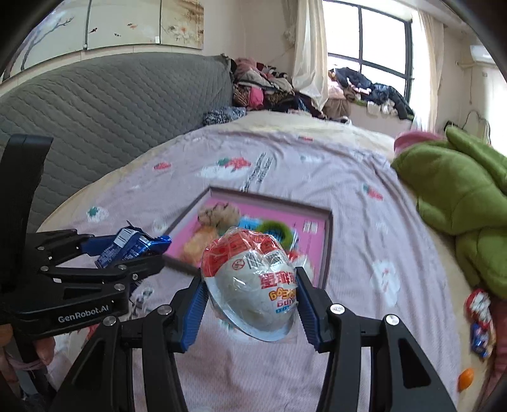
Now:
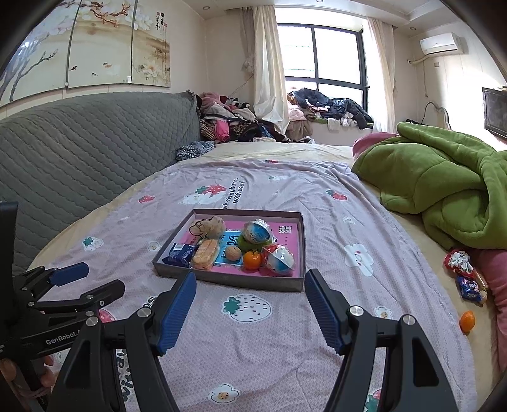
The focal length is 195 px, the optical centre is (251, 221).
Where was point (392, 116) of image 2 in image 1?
[434, 114]
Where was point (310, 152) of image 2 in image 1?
[347, 134]
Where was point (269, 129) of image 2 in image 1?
[306, 103]
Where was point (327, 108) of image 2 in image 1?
[368, 91]
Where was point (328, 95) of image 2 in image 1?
[371, 79]
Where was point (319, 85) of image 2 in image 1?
[362, 66]
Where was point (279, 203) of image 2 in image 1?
[308, 191]
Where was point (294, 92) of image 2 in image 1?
[335, 69]
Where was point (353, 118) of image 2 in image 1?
[394, 107]
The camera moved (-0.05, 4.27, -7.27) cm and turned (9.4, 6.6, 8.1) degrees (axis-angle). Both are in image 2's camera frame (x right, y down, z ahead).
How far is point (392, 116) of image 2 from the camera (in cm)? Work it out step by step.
Same point in image 1: (434, 114)
Lens distortion: too large to triangulate
Depth ≈ 187.9 cm
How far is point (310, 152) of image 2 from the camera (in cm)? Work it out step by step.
Same point in image 1: (347, 134)
Lens distortion: too large to triangulate
Depth ≈ 125.9 cm
